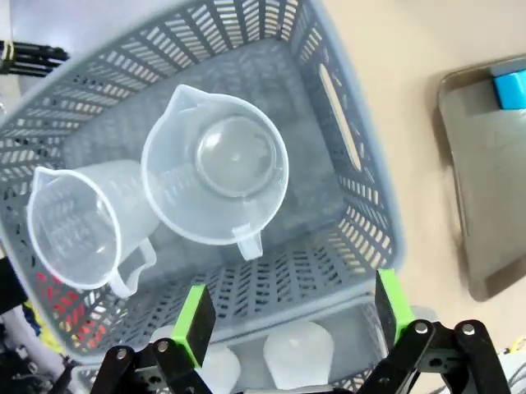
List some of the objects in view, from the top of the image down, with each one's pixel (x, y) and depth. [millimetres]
- metal tray: [487, 142], 282 mm
- white plastic cup: [214, 167], 295 mm
- white plastic cup: [83, 222], 264 mm
- gray plastic basket: [337, 223], 301 mm
- gray plastic basket: [356, 330], 337 mm
- white plastic cup: [297, 354], 286 mm

